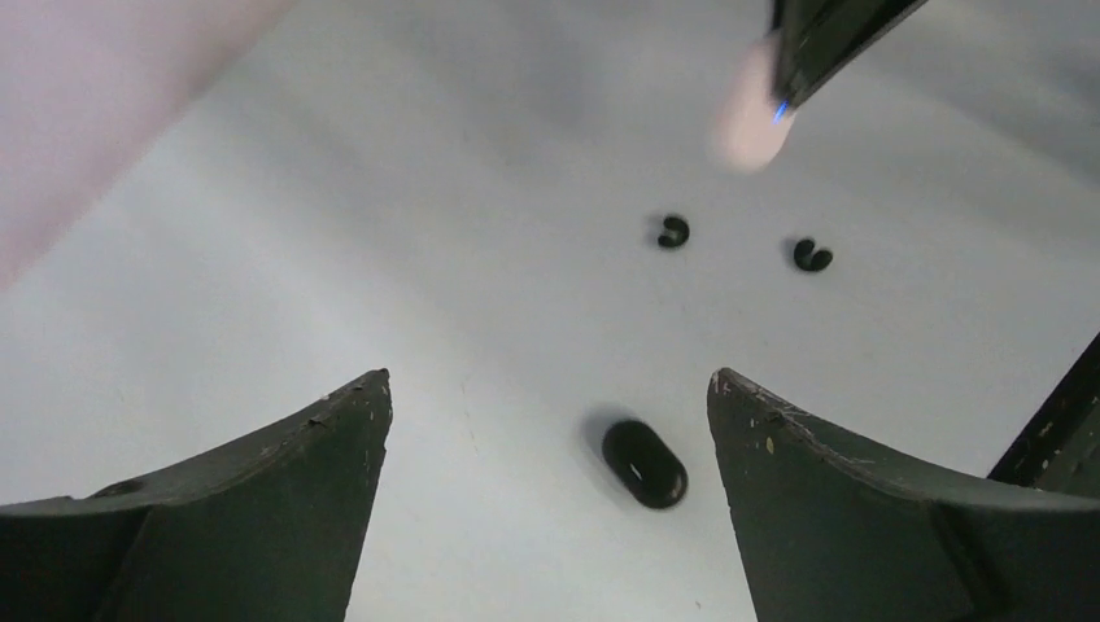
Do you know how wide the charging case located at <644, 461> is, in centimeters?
4cm

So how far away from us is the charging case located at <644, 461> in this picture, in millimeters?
371mm

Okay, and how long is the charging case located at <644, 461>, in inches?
3in

